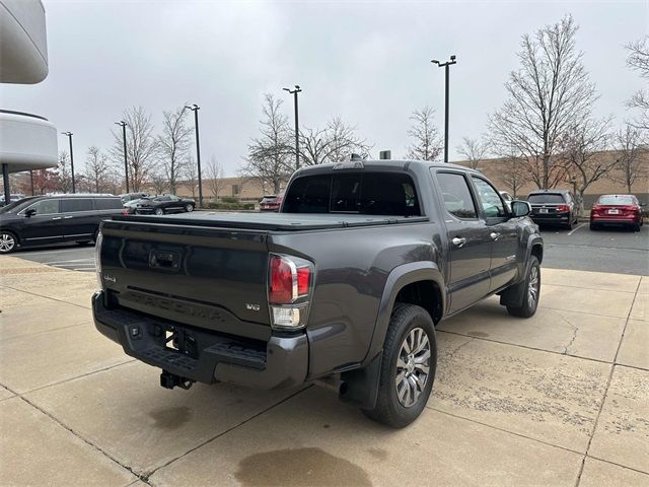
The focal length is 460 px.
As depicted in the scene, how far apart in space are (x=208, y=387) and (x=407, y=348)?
179 cm

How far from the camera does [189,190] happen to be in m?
74.5

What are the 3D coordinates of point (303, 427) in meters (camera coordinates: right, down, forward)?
(-0.14, 1.28, 3.20)

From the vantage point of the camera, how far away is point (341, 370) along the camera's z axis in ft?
8.75

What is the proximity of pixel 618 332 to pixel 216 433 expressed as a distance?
4.68 meters

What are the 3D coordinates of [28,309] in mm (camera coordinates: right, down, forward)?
(-4174, 938, 6484)

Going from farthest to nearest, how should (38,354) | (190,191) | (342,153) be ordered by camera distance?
1. (190,191)
2. (342,153)
3. (38,354)

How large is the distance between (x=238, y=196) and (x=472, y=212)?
7273 centimetres

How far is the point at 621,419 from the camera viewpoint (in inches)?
130

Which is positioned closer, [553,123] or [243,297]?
[243,297]

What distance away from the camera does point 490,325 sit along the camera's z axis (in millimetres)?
5652

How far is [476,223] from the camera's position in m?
4.39

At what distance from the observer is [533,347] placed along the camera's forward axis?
15.8 ft

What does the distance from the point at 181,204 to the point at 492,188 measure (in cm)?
3036

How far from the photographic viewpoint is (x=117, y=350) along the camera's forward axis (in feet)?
15.7

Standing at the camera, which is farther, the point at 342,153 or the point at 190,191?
the point at 190,191

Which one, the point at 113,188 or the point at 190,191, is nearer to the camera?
the point at 113,188

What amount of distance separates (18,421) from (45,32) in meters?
9.30

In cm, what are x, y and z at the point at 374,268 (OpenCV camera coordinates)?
(31, 15, 284)

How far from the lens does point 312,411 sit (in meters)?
3.45

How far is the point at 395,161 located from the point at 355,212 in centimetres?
59

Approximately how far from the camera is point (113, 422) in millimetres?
3271

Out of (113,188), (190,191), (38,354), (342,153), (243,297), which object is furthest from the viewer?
(190,191)
